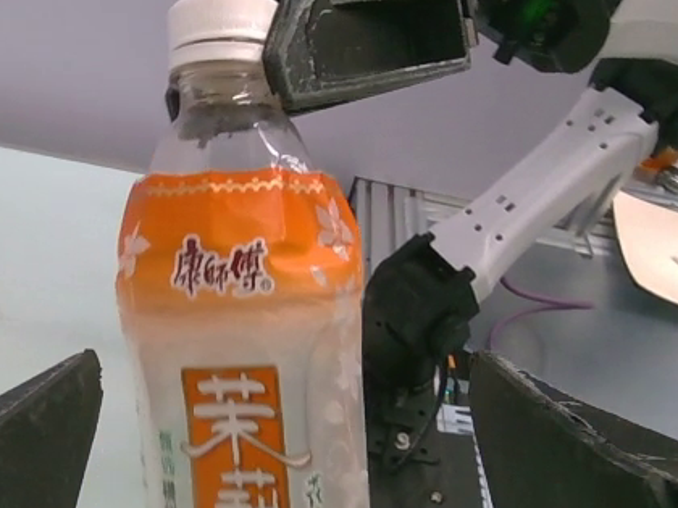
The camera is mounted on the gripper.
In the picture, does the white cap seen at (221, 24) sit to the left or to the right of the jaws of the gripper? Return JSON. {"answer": "left"}
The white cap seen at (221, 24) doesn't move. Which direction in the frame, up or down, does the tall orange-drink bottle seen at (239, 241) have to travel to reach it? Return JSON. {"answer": "up"}
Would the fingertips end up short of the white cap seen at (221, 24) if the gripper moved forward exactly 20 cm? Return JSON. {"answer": false}
